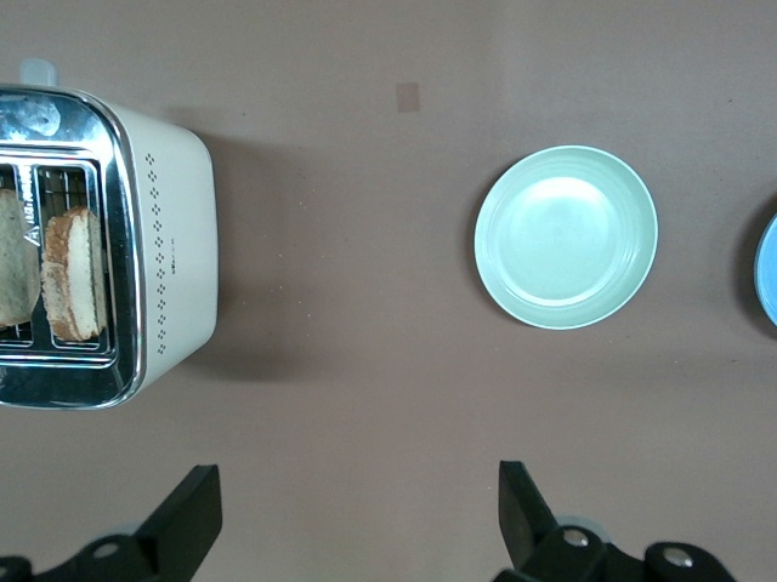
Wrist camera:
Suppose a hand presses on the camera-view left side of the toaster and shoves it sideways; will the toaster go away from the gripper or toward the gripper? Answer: Toward the gripper
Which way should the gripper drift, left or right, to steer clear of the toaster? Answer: Right
